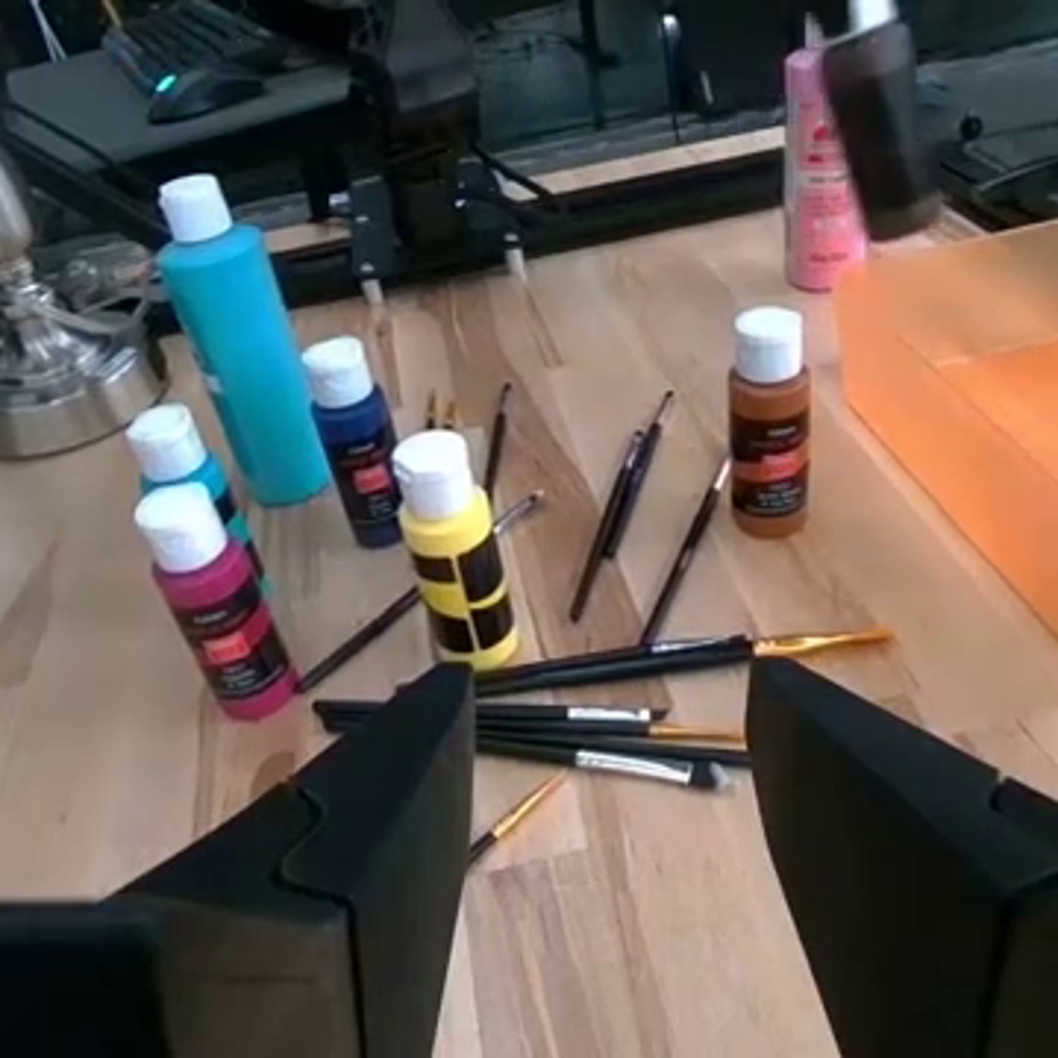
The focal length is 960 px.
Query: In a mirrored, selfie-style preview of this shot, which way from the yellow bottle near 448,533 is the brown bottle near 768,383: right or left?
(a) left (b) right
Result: a
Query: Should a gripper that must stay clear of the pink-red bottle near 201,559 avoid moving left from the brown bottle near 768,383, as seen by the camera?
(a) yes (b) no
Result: a
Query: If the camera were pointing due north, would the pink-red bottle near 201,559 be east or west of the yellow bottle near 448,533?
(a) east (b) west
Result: b
